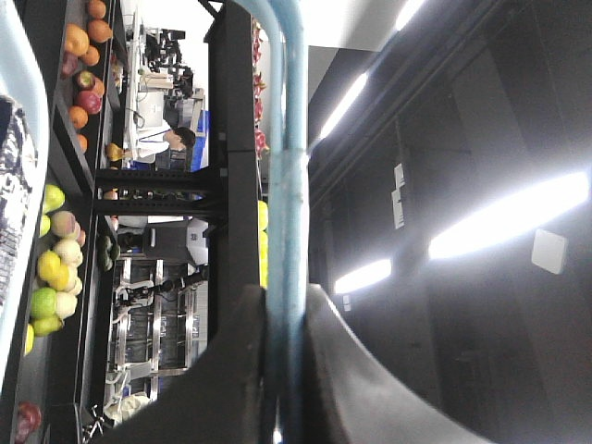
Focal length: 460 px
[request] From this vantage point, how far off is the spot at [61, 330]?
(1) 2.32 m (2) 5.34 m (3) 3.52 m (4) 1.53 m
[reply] 4
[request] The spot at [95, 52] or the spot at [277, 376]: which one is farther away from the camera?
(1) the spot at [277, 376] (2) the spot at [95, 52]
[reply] 2
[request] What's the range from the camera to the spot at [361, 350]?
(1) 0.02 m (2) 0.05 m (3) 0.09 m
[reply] 3
